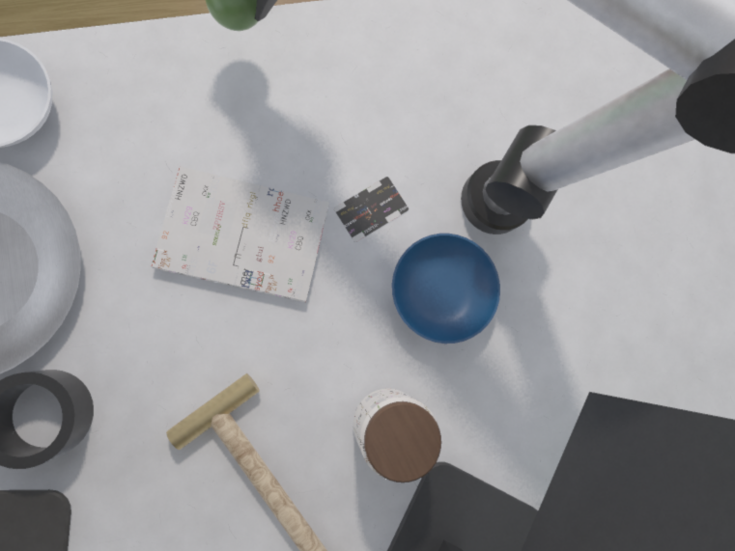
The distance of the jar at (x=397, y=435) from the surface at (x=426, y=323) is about 169mm.
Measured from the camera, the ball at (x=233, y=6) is 554mm away.
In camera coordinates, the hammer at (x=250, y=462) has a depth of 580mm.
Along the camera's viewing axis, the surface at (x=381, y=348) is 638mm out.
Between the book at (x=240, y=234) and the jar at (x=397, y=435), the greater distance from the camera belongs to the book.
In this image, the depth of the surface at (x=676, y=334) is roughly 683mm.
